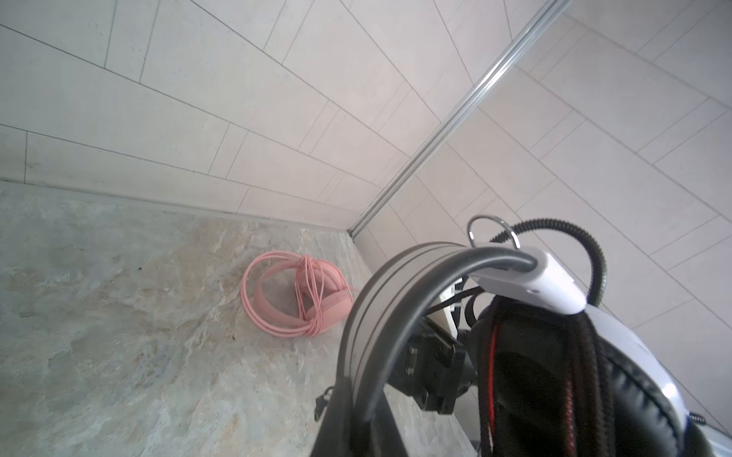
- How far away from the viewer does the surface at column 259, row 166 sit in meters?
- Looks like 0.592 metres.
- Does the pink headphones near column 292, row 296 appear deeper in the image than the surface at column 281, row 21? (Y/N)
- Y.
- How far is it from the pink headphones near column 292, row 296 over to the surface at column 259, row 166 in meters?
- Straight line: 0.292 metres.
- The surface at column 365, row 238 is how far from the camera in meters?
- Maybe 0.993 metres.
